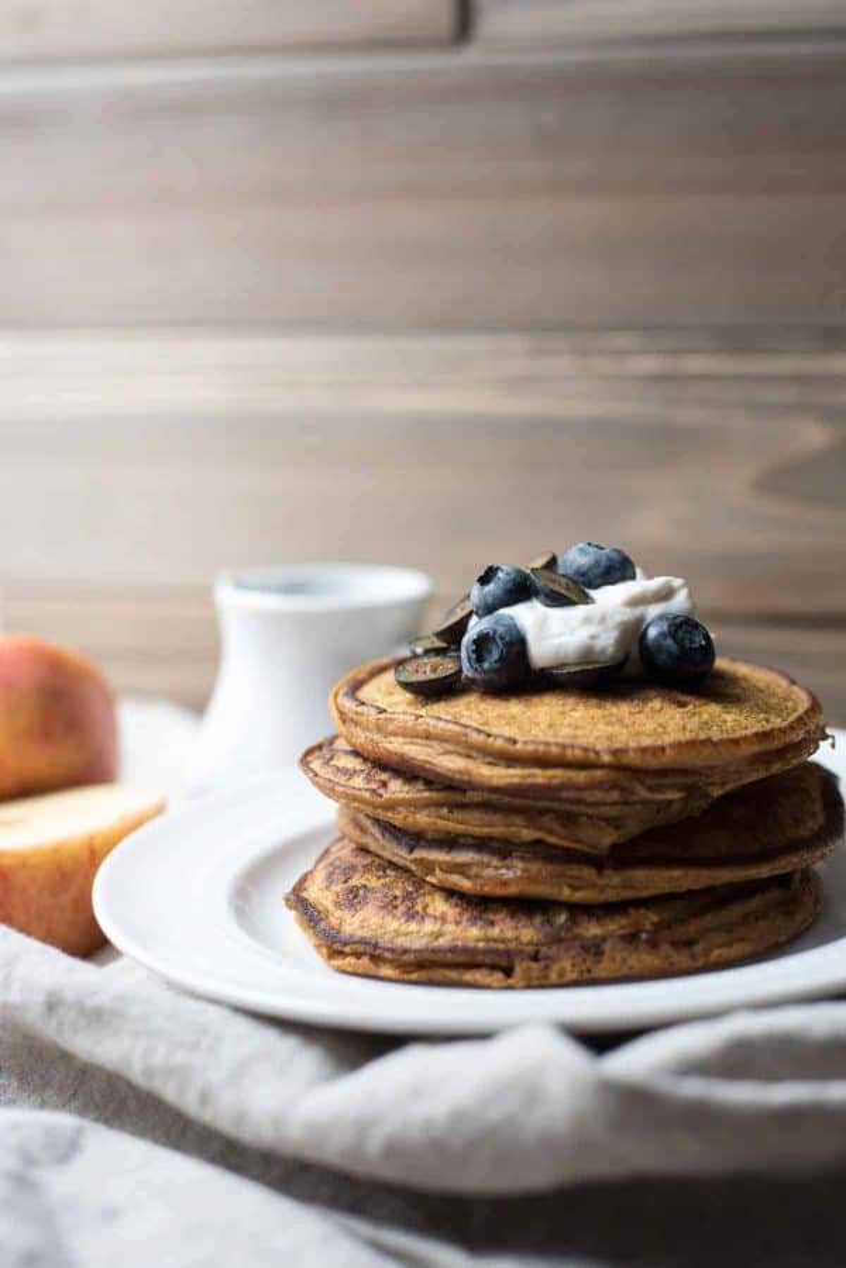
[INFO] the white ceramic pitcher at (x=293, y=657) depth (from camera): 0.61 m
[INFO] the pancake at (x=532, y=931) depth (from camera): 0.44 m
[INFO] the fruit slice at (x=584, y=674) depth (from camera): 0.46 m
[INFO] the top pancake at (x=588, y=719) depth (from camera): 0.45 m
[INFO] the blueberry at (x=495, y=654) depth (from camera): 0.46 m
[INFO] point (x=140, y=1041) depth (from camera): 0.43 m
